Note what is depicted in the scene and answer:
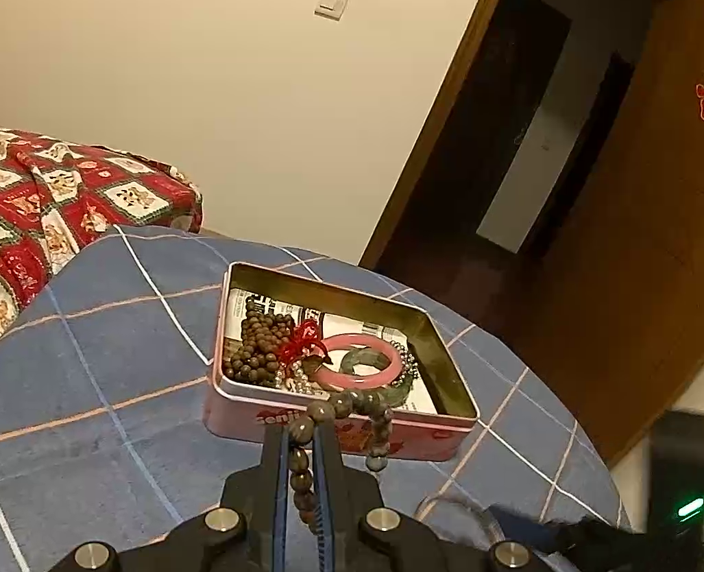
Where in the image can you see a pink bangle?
[356, 362]

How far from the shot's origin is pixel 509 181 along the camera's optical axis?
3.06 metres

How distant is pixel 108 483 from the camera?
0.18 m

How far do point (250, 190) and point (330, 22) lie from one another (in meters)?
0.66

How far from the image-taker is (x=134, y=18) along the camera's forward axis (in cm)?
110.6

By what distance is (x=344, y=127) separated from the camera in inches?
53.69

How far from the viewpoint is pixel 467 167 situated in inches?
117.78

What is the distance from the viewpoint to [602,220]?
1.48 m

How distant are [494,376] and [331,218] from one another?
115.1 cm

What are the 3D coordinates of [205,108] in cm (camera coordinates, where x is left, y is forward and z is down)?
(47.8, 129.7, -62.0)

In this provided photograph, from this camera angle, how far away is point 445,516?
260 millimetres

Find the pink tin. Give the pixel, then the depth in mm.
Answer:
[452, 386], 339 mm

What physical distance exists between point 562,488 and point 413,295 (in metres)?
0.29

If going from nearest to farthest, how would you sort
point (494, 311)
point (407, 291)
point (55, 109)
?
point (407, 291), point (55, 109), point (494, 311)

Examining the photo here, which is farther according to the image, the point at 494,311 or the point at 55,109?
the point at 494,311

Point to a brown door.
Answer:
(702, 197)

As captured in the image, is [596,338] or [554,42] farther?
[554,42]

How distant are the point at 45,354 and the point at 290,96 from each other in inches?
50.28

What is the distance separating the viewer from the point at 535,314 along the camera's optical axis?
1.76 meters

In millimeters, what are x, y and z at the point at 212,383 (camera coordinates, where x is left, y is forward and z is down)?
(81, 233, 57)
